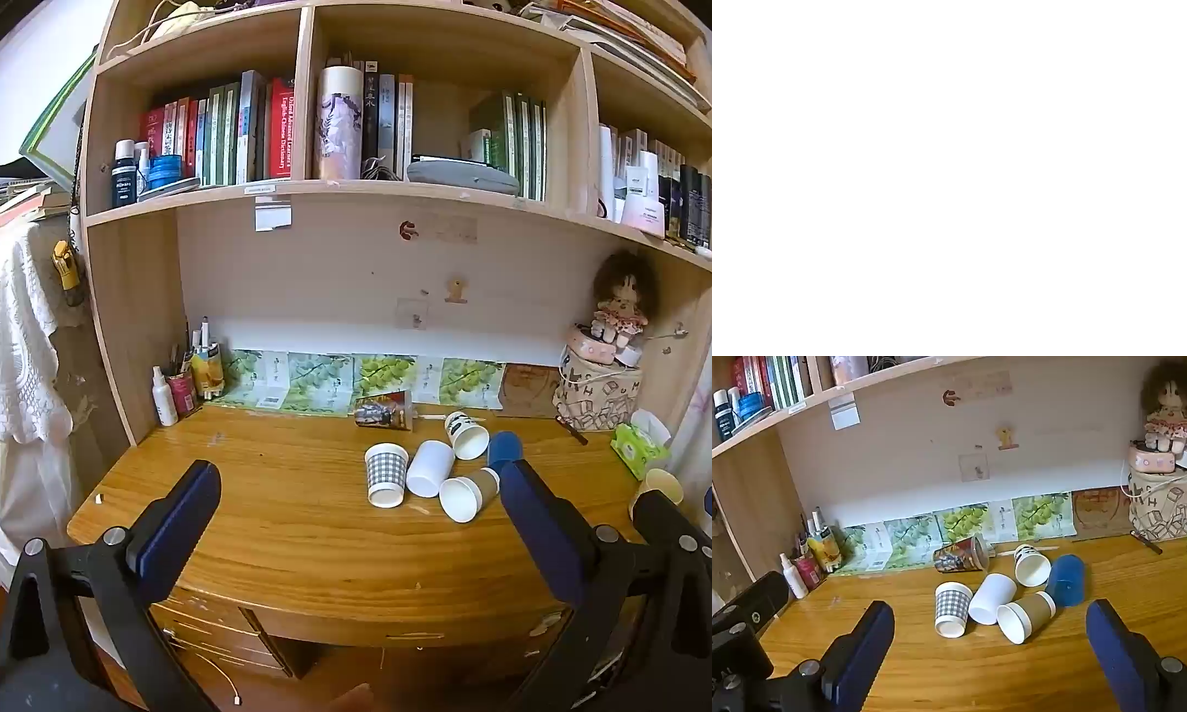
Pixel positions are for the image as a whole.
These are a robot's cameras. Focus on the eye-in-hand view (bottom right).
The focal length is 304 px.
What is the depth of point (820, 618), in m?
0.606
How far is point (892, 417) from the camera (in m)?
0.688
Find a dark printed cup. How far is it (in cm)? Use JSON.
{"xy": [962, 555], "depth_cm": 65.1}
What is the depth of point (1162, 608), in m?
0.468
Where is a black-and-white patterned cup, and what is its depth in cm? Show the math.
Location: (1032, 564)
Edge pixels: (1015, 566), (1051, 564)
Apparent size = √((1051 − 1015)² + (566 − 564)²) = 36 px
Actual size ≈ 7.3 cm
Distance = focal length × actual size / apparent size = 304 × 7.3 / 36 = 61.6 cm
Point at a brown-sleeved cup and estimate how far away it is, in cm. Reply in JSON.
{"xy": [1026, 616], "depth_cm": 45.6}
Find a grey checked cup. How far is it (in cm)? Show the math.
Location: (952, 607)
Edge pixels: (935, 609), (968, 610)
Apparent size = √((968 − 935)² + (610 − 609)²) = 33 px
Actual size ≈ 5.8 cm
Distance = focal length × actual size / apparent size = 304 × 5.8 / 33 = 53.4 cm
